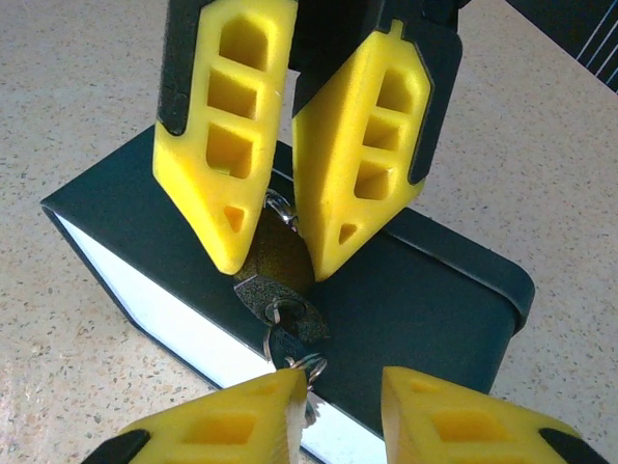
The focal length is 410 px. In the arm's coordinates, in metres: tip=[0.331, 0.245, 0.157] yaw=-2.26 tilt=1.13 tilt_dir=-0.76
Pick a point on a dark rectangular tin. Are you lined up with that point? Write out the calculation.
Dark rectangular tin: at (436, 296)
Where the gripper would land if lowered straight down: (327, 413)
Gap right in the image ≈ 0.035 m
Gap up in the image ≈ 0.036 m
Image right, in the arm's axes = (cos(yaw), sin(yaw)) = (cos(-2.26), sin(-2.26)) = (-0.636, -0.772)
Image up, in the arm's axes = (-sin(yaw), cos(yaw)) = (0.772, -0.636)
Move = gap right · image right + gap up · image up = 0.035 · (-0.636, -0.772) + 0.036 · (0.772, -0.636) = (0.006, -0.050) m
Goal = tip + move = (0.331, 0.245) + (0.006, -0.050) = (0.337, 0.195) m
Length of the move = √(0.006² + (-0.050)²) = 0.050 m
Lined up (within 0.02 m)? 0.050 ≥ 0.02, so no
